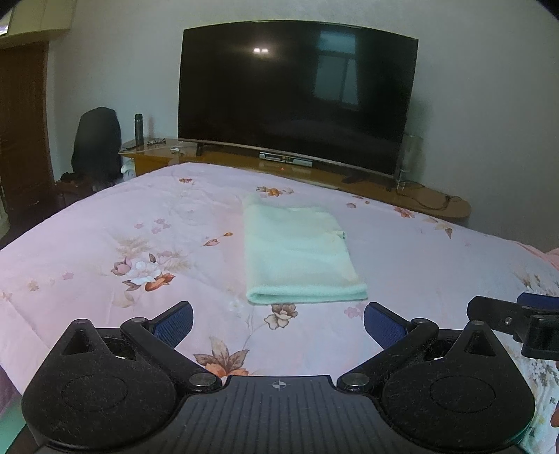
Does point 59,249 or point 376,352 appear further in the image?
point 59,249

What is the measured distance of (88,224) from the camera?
446 mm

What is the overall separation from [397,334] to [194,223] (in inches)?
18.40

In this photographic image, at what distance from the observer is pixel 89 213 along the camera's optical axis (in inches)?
19.05

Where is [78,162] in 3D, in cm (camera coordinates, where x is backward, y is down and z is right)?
(-177.3, -71.8, -181.8)

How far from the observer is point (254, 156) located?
50.71 inches

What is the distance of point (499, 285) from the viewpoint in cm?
42.9

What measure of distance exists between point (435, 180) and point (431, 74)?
1.942ft

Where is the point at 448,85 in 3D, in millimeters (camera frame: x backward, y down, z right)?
(-966, -815, 878)

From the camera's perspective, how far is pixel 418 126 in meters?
1.14

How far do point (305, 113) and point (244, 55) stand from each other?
16.73 inches

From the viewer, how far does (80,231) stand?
0.42 m

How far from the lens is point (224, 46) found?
1.01 m

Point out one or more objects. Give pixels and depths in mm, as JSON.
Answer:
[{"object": "dark bottle", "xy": [139, 127], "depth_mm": 1485}, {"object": "black chair", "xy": [96, 143], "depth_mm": 1687}, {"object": "large dark TV", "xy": [297, 105], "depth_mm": 1077}, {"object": "low wooden cabinet", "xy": [419, 196], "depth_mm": 1100}, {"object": "mint-green cloth", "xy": [297, 251], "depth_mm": 423}, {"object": "pink floral bedspread", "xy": [140, 238], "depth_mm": 439}]

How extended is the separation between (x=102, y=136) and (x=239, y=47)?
4.761 ft

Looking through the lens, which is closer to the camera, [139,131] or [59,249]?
[59,249]

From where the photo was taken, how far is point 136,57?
4.575ft

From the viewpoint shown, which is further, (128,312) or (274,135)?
(274,135)
